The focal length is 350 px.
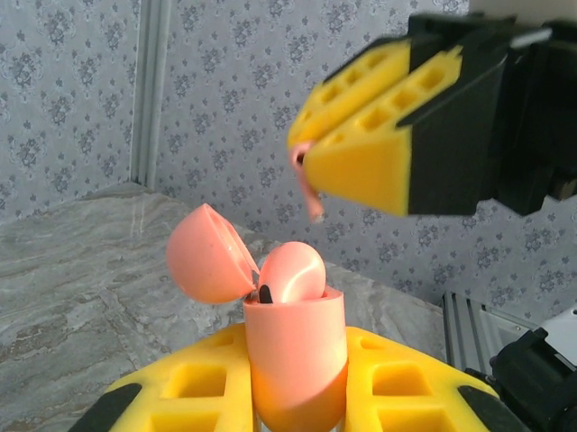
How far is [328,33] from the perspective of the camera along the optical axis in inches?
24.03

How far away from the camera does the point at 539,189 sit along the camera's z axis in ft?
0.359

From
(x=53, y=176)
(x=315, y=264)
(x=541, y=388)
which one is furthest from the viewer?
(x=53, y=176)

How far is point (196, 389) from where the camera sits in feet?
0.252

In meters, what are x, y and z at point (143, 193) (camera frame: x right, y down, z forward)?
(-0.307, -0.050, 0.757)

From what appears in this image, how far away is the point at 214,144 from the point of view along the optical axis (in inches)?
29.53

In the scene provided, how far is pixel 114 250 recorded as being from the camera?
56.0cm

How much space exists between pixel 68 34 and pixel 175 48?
7.71 inches

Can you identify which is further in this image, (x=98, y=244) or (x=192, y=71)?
(x=192, y=71)

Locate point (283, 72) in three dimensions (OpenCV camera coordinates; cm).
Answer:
(-0.6, -26.7, 65.5)

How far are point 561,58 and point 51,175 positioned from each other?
728 millimetres

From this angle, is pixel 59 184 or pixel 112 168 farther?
pixel 112 168

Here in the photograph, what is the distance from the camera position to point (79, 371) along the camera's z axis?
371mm

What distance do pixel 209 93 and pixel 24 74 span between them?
0.306 metres

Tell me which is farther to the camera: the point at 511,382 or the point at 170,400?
the point at 511,382

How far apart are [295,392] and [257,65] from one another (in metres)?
0.678

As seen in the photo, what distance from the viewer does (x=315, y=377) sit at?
2.84 inches

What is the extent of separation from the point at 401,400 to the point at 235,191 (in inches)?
28.49

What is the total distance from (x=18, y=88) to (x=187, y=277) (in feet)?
2.003

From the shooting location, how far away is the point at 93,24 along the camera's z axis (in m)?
0.598

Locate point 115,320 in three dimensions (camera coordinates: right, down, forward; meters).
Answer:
(-0.215, 0.132, 0.441)

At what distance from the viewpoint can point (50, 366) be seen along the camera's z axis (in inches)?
14.48

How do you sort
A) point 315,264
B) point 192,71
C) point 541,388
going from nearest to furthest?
point 315,264 → point 541,388 → point 192,71
